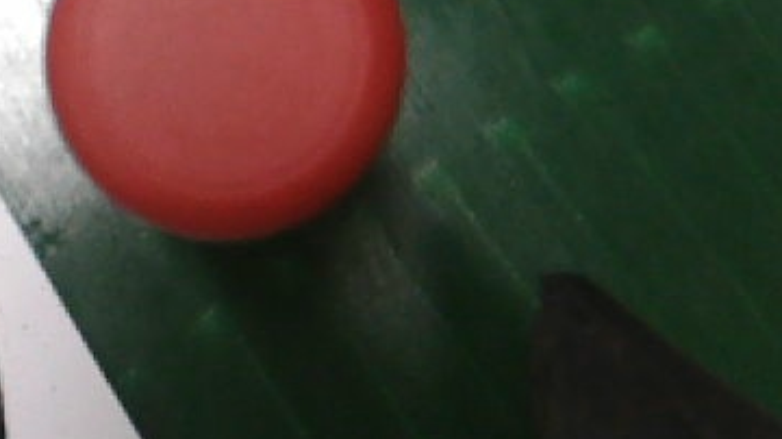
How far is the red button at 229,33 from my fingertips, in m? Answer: Roughly 0.040 m
